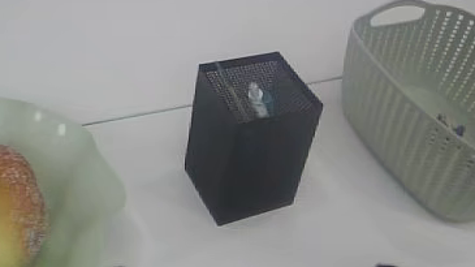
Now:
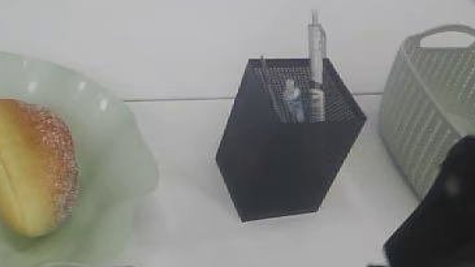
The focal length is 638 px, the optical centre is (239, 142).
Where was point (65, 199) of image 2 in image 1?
[34, 233]
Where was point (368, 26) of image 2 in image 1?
[321, 13]
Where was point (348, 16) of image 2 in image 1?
[299, 6]
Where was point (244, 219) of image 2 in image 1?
[219, 223]
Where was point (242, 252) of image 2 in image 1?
[222, 256]
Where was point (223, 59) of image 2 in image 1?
[180, 67]
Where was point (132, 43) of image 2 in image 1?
[86, 66]
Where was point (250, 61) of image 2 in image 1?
[201, 66]
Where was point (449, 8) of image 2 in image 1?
out of view
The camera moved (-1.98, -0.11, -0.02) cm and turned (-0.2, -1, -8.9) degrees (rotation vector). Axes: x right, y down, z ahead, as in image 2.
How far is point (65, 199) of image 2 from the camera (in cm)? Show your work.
Same point in image 1: (34, 233)
Lens distortion: small
Without the rotation = (34, 233) rotated by (0.2, 1, 8.9) degrees = (35, 198)
Parallax in x = 35 - 65 = -30 px
Pixels from centre = 35 - 239 = -204 px
Depth = (focal length · move right - pixels from centre · move ahead) / parallax = (638 · (-1.98) - (-204) · (-0.02)) / (-30) = (-1263.24 - 4.08) / (-30) = -1267.32 / (-30) = 42.2 cm
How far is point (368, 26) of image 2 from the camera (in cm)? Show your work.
Same point in image 1: (321, 13)
Lens distortion: small
Without the rotation = (321, 13) rotated by (0.2, 1, 8.9) degrees = (352, 25)
Parallax in x = 352 - 368 = -16 px
Pixels from centre = 352 - 239 = 113 px
Depth = (focal length · move right - pixels from centre · move ahead) / parallax = (638 · (-1.98) - 113 · (-0.02)) / (-16) = (-1263.24 - (-2.26)) / (-16) = -1260.98 / (-16) = 78.8 cm
